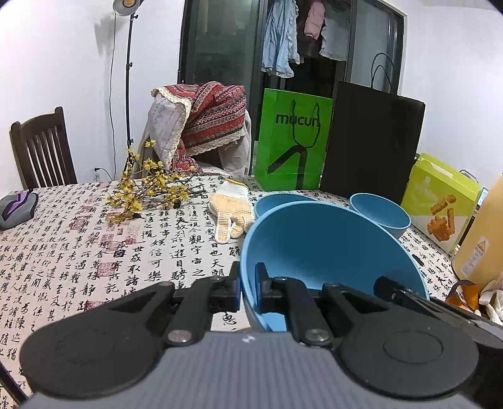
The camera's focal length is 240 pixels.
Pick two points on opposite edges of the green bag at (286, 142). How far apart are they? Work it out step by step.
True size ≈ 19.2 cm
Edges: (258, 138), (326, 148)
Apparent size = sqrt((326 - 258)^2 + (148 - 138)^2) = 69 px
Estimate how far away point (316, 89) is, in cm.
326.2
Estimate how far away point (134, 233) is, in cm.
42.7
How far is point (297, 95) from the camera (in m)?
0.53
